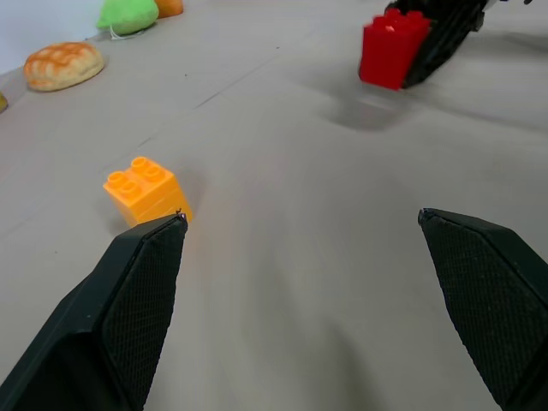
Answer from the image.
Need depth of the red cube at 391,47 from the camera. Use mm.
The camera sees the red cube at 391,47 at a depth of 212 mm.
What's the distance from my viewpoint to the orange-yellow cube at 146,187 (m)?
Seen from the camera, the orange-yellow cube at 146,187 lies at a depth of 0.188 m.
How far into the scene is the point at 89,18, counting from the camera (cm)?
The point at 89,18 sits 58.5 cm from the camera.
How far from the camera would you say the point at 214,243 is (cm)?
The range from the camera to the point at 214,243 is 20.3 cm.
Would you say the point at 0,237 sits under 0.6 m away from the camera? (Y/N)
Y
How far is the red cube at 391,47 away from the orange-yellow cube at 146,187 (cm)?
The direct distance between the red cube at 391,47 and the orange-yellow cube at 146,187 works out to 17.3 cm.
